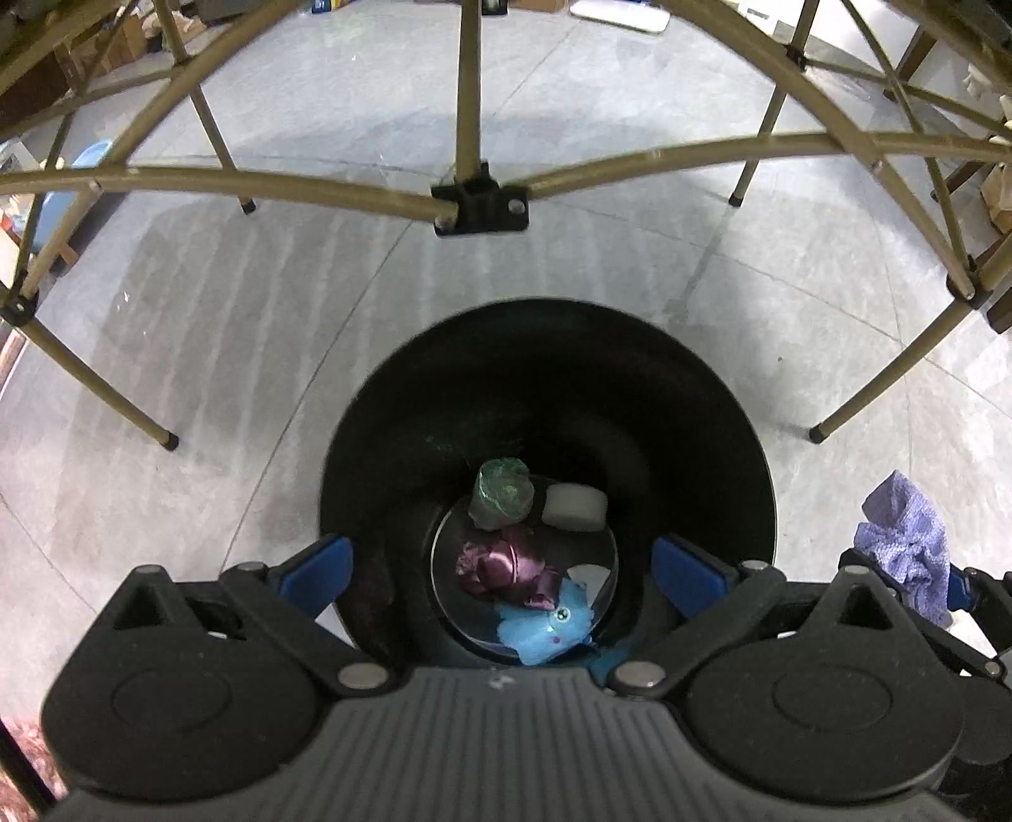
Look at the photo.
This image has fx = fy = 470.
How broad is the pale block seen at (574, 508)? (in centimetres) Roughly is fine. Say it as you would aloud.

six centimetres

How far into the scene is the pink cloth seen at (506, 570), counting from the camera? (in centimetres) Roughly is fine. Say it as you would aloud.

thirty-seven centimetres

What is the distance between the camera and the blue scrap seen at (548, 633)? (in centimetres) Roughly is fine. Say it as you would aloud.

thirty-eight centimetres

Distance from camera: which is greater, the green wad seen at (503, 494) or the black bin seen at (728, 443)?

the green wad

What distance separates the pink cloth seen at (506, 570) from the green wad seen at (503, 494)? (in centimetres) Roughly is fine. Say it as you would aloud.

eight centimetres

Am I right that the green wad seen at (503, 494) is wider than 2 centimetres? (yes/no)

yes

